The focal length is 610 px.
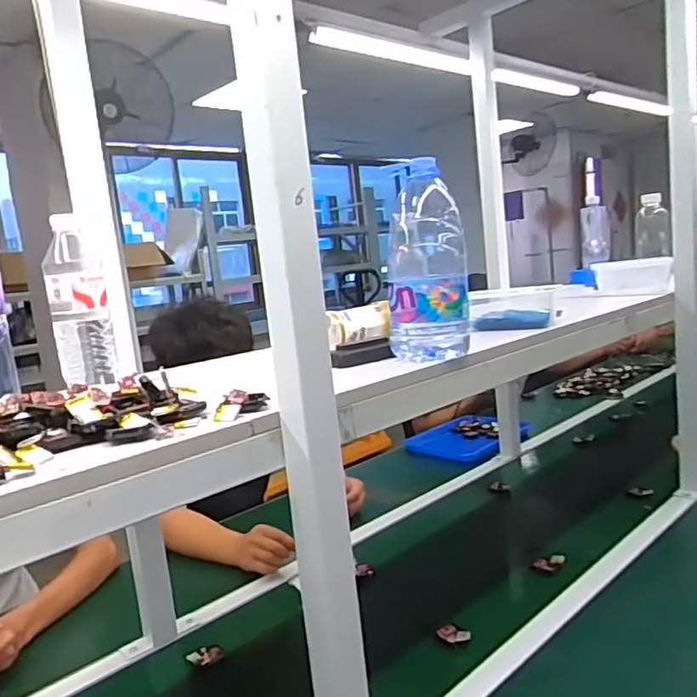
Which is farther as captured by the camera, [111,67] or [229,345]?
[111,67]

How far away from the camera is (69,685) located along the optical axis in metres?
0.851

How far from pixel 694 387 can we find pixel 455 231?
0.622 metres

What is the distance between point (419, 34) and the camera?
1.456 meters

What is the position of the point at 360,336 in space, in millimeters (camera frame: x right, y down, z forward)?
(17, -17, 859)

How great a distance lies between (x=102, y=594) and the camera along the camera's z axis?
3.553 ft

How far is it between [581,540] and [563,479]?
0.716 feet

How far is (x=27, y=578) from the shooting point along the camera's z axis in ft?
4.027

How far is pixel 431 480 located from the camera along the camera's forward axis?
148.9 cm

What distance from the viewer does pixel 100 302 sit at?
0.766 metres

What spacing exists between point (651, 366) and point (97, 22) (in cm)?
229.8

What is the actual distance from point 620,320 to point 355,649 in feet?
2.279

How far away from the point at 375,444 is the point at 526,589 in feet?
5.013

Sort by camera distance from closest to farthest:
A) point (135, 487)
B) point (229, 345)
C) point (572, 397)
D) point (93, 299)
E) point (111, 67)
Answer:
1. point (135, 487)
2. point (93, 299)
3. point (229, 345)
4. point (572, 397)
5. point (111, 67)

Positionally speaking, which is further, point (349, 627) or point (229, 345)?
point (229, 345)

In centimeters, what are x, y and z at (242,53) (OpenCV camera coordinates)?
(-8.9, -24.8, 51.5)

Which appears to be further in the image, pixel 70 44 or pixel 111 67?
pixel 111 67

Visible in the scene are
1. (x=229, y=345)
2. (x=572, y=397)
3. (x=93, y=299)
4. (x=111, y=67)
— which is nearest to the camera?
(x=93, y=299)

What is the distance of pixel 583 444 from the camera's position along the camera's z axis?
4.782 feet

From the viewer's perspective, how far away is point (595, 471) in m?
1.396

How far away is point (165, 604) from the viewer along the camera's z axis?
0.909 metres

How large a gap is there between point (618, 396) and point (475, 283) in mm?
517

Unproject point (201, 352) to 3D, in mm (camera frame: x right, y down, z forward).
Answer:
(-299, 8, 1246)
